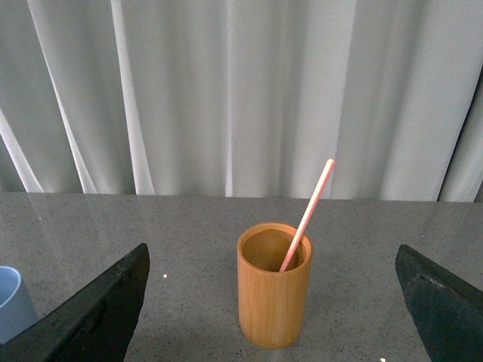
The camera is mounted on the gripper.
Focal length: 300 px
Can you confirm the pinkish-red chopstick lies to the right of the end effector? Yes or no? yes
Can you confirm the blue cup lies to the right of the end effector? Yes or no? no
Work out how far the blue cup is from the camera's viewpoint. Measure in mm. Number only. 306
Is the pinkish-red chopstick still farther away than 300 mm along the line the tool tip is pointing? Yes or no? no
How big a vertical shift, in the end effector's frame, aims the gripper at the blue cup, in mm? down 196
